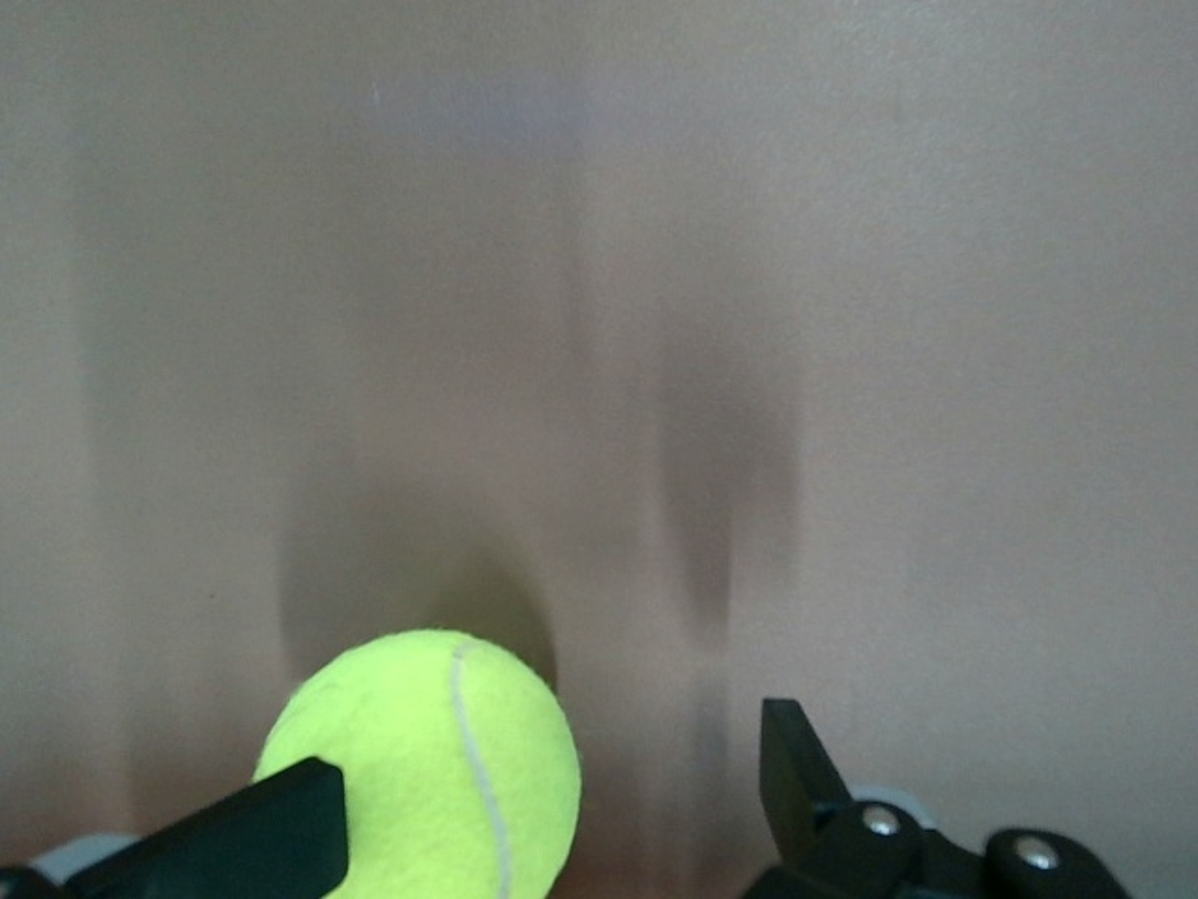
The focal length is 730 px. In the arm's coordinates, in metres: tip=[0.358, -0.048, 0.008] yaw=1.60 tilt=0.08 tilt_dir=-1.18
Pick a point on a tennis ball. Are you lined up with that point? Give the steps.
Tennis ball: pixel (442, 731)
Spot straight below the gripper: (555, 716)
Gap right in the picture ≈ -0.016 m
Gap up in the picture ≈ 0.013 m (as if seen from straight overhead; perspective puts the point's pixel below the landing spot)
Picture right, in the arm's axes = (cos(yaw), sin(yaw)) = (cos(1.60), sin(1.60)) = (-0.029, 1.000)
Picture up, in the arm's axes = (-sin(yaw), cos(yaw)) = (-1.000, -0.029)
Move = gap right × picture right + gap up × picture up = -0.016 × (-0.029, 1.000) + 0.013 × (-1.000, -0.029) = (-0.013, -0.016) m
Target = tip + move = (0.358, -0.048) + (-0.013, -0.016) = (0.345, -0.064) m
Length of the move = √((-0.013)² + (-0.016)²) = 0.021 m
Lined up (within 0.02 m)? 0.021 ≥ 0.02, so no
